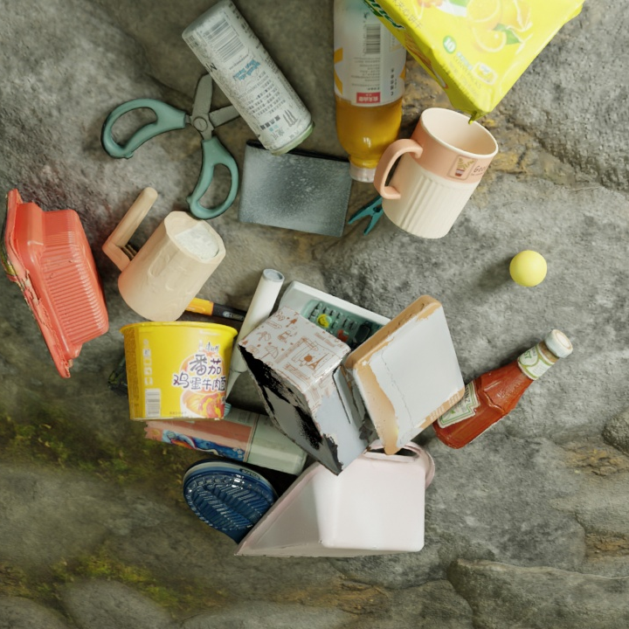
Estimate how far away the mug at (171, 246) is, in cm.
91.4
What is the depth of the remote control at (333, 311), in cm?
97.3
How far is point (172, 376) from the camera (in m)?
0.895
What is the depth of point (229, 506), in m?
1.093
